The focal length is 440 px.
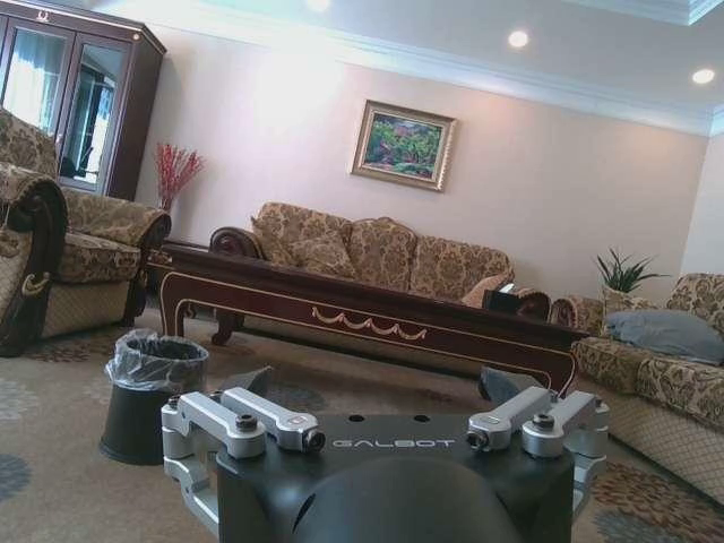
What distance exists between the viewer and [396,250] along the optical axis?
349.6 centimetres

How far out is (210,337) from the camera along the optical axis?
2.54 metres

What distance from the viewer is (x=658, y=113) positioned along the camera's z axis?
376.5 cm

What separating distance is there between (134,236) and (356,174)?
6.617 ft

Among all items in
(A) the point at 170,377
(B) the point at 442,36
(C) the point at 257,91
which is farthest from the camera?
(C) the point at 257,91

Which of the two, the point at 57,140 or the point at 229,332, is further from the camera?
the point at 57,140

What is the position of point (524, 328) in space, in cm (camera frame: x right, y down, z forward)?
(65.2, 21.2, 172.0)

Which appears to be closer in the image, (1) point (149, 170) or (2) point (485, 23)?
(2) point (485, 23)

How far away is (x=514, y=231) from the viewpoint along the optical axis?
377.9 cm

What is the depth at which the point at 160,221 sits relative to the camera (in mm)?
2447

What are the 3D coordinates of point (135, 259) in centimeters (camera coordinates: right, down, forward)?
(-108.6, -7.2, 216.3)

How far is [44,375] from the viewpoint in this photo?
1.47 meters

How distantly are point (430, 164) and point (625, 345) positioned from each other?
2198 mm

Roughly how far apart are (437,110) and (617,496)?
10.385ft

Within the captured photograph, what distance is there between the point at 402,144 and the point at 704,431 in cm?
290.3

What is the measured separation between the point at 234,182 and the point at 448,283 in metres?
1.99

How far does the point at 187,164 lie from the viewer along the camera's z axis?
3725 mm

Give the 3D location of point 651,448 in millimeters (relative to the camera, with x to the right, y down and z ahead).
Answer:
(1206, 715, 1796)

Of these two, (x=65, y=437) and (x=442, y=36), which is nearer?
(x=65, y=437)

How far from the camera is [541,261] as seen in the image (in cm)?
377.4

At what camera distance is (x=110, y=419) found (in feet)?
3.51

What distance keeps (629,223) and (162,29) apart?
4.35 metres

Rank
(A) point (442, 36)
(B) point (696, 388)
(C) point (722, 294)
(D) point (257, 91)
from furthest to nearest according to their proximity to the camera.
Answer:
(D) point (257, 91), (A) point (442, 36), (C) point (722, 294), (B) point (696, 388)
